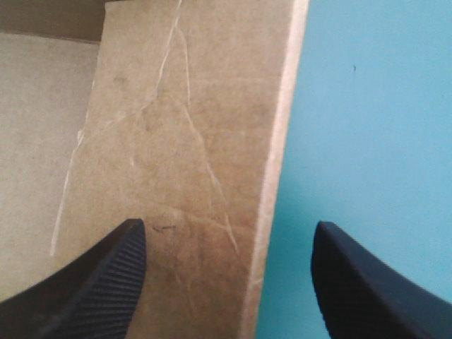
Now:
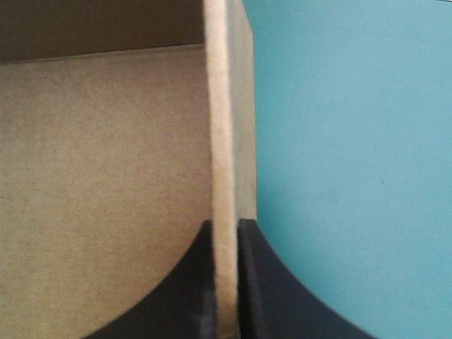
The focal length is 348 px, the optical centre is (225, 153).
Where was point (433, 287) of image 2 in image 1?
[379, 231]
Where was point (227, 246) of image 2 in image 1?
moved
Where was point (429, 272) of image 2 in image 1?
[376, 209]
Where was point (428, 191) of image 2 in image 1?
[398, 89]
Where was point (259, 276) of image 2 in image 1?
on the gripper
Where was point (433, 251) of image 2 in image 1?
[388, 178]
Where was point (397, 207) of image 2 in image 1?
[346, 111]
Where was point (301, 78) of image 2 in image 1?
out of view
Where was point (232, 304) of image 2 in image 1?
moved
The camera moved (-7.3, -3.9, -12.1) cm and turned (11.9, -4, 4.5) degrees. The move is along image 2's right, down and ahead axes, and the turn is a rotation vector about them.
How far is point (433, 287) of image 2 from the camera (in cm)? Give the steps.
Same point in image 1: (379, 231)
Lens distortion: small
Without the rotation = (379, 231) rotated by (-11.9, 4, -4.5) degrees = (431, 301)
Parallax in y = 301 − 287 = 14 px
Pixels from centre = 301 − 153 = 148 px
Depth = (focal length × move down − pixels from centre × move ahead) / parallax = (348 × (-3.9) − 148 × (-12.1)) / 14 = (-1357.2 − (-1790.8)) / 14 = 433.6 / 14 = 31.0 cm
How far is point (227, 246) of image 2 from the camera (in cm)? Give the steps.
Same point in image 1: it moved, so can't triangulate
Depth ≈ 9.0 cm
